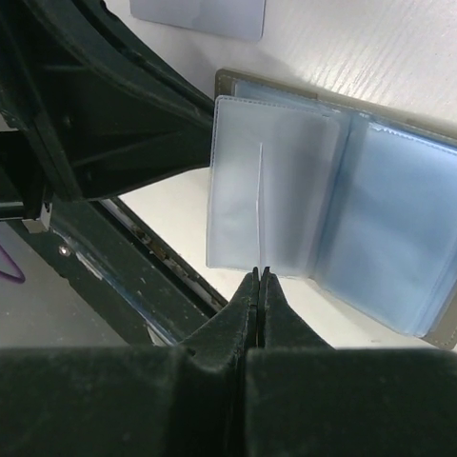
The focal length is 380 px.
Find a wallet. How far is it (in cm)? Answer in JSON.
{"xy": [403, 211], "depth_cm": 16.4}
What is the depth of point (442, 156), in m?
0.15
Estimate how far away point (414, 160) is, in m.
0.15
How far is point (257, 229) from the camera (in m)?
0.19
